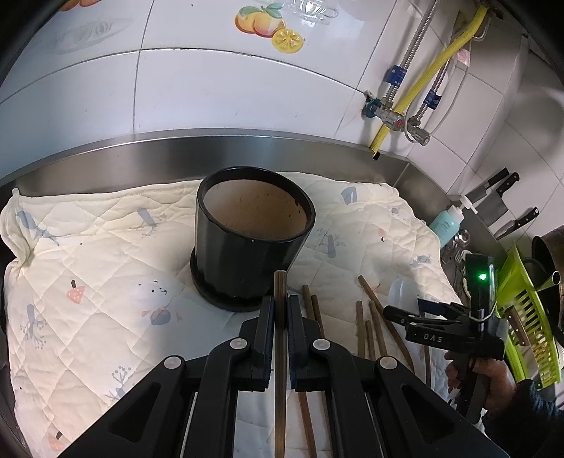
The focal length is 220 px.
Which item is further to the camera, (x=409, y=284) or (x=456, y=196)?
(x=456, y=196)

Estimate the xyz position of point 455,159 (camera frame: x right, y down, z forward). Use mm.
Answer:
(456, -225, 402)

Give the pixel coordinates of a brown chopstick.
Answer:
(280, 285)

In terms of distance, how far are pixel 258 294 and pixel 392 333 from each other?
0.19 metres

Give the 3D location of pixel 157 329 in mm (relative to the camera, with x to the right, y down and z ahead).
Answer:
(-122, 84, 176)

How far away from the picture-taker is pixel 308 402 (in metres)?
0.17

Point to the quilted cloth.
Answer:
(88, 282)

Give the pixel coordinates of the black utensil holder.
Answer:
(247, 247)

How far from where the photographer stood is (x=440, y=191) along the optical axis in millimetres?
449

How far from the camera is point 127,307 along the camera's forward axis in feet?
0.58

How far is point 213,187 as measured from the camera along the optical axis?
0.627 feet

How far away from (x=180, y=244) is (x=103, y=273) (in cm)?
10.6

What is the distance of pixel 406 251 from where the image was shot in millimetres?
387

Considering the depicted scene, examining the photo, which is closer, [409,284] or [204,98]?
[204,98]

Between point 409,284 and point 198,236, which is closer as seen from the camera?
point 198,236

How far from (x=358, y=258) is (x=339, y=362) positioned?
289 millimetres

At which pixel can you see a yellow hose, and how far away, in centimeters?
(423, 85), 27.0 centimeters

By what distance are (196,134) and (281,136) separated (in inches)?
4.83

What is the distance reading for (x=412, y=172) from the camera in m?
0.51

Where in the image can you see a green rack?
(529, 317)

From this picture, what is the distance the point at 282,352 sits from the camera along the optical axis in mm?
117

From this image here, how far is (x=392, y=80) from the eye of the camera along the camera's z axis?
10.30 inches

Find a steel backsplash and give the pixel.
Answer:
(282, 152)
